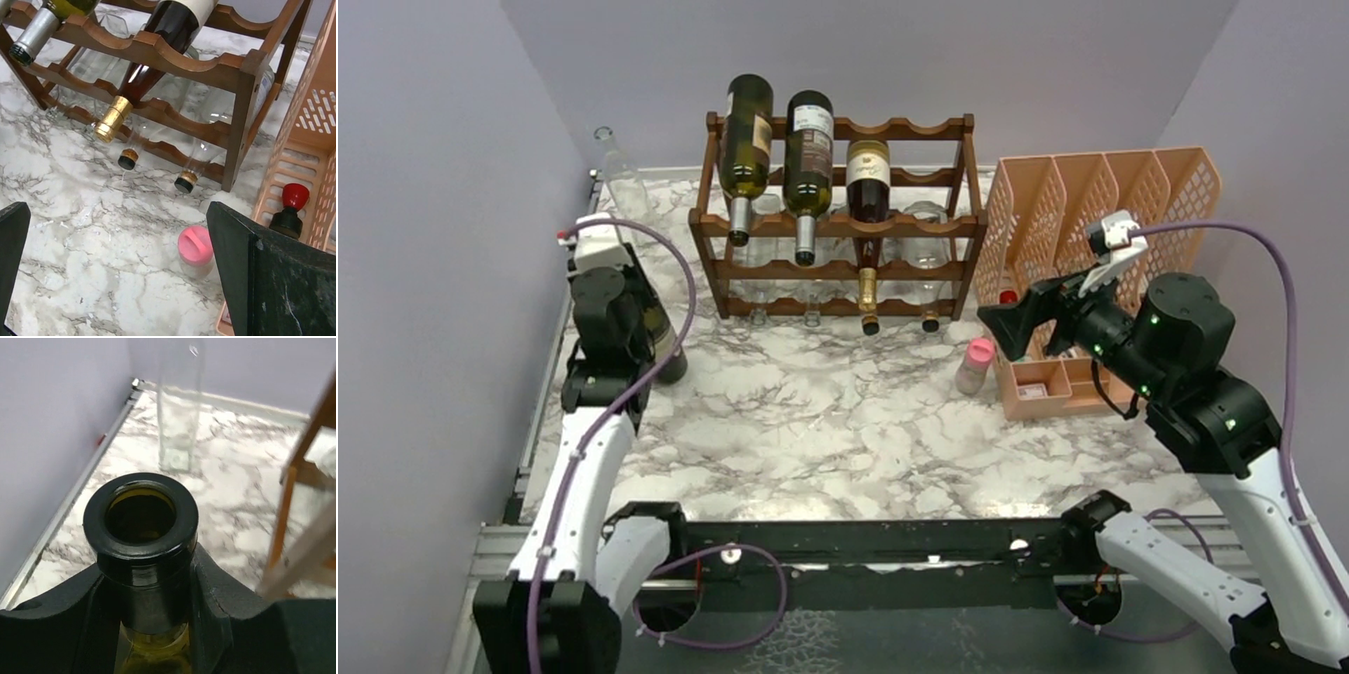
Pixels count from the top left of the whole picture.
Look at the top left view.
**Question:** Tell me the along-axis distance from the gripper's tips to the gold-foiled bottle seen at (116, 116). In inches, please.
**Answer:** About 9.5 inches, forward only.

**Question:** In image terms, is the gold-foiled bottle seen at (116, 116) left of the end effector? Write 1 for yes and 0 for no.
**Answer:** 1

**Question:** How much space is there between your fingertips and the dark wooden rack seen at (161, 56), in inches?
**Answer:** 8.6 inches, roughly.

